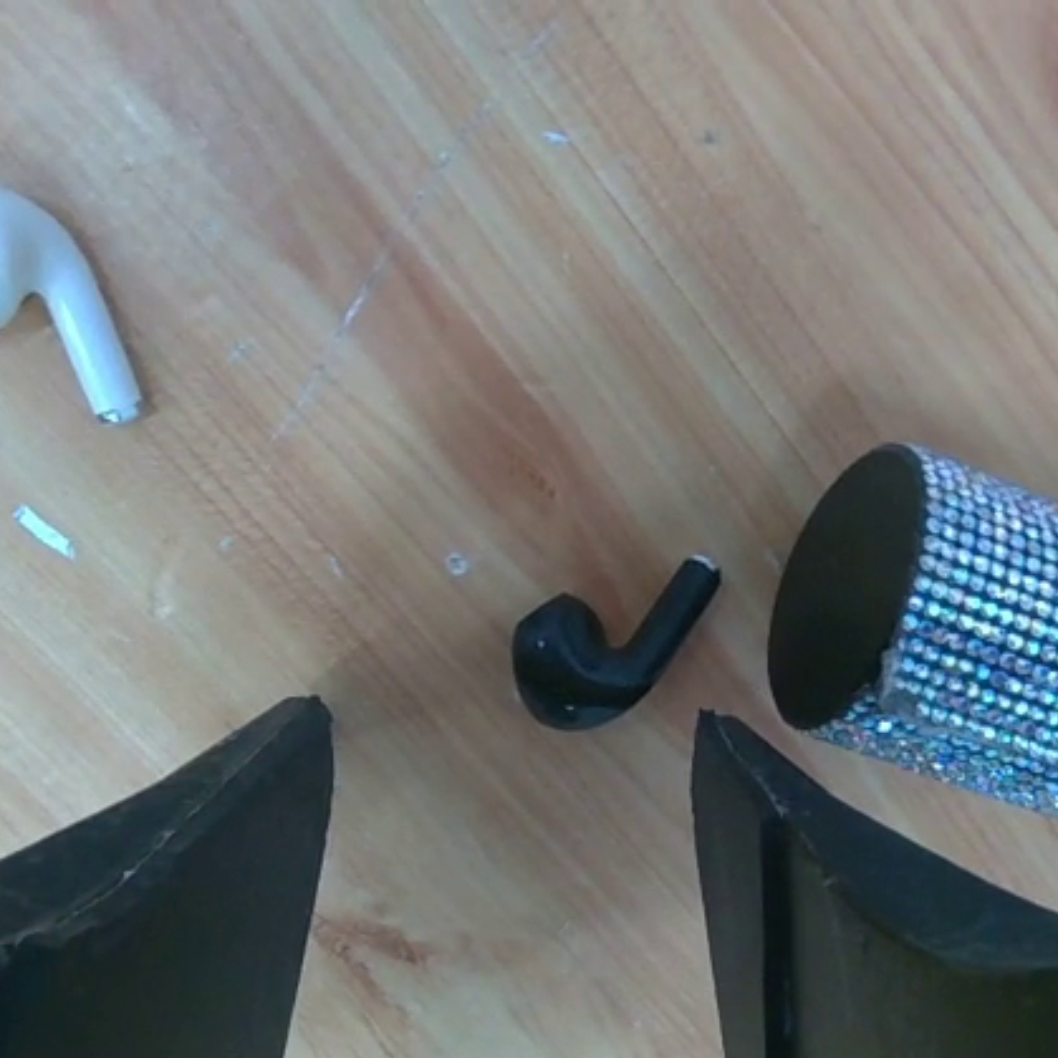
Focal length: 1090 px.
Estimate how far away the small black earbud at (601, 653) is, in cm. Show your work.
Actual span ≈ 2.5 cm
Opposite edges: (516, 678), (694, 627)
Span in the image = √((694 − 516)² + (678 − 627)²) = 185 px
Depth = focal length × actual span / span in the image = 1090 × 2.5 / 185 = 14.7 cm
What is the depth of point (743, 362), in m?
0.147
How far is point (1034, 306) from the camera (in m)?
0.150
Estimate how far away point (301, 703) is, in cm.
14.4
